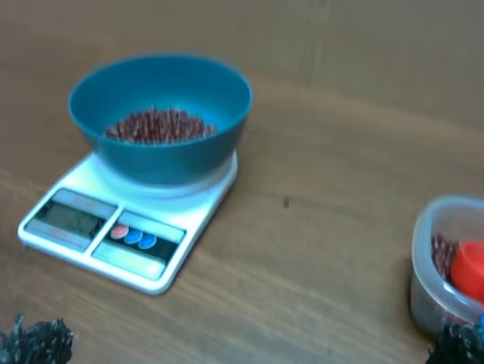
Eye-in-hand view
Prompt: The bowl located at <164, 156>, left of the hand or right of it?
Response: left

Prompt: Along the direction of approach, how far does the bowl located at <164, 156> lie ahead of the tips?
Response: 21.7 centimetres

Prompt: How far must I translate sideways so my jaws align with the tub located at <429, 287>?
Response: right: 12.2 centimetres

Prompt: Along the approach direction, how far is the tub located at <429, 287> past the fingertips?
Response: 14.2 centimetres

